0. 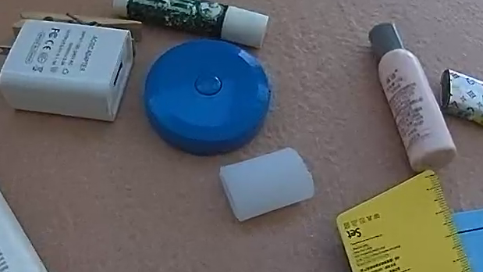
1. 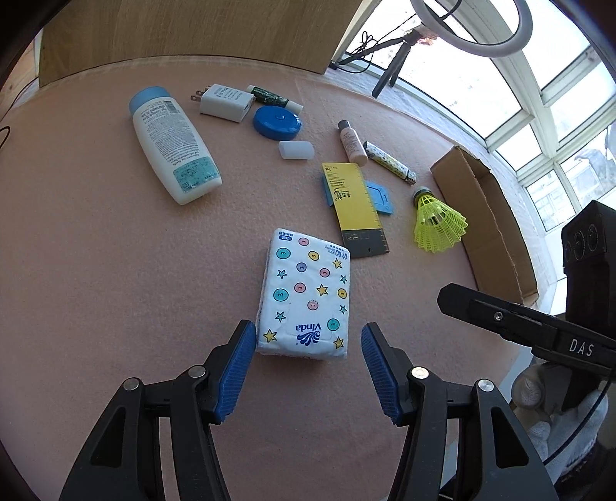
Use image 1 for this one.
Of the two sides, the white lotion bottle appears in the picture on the left.
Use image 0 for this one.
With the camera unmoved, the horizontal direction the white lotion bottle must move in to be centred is left.
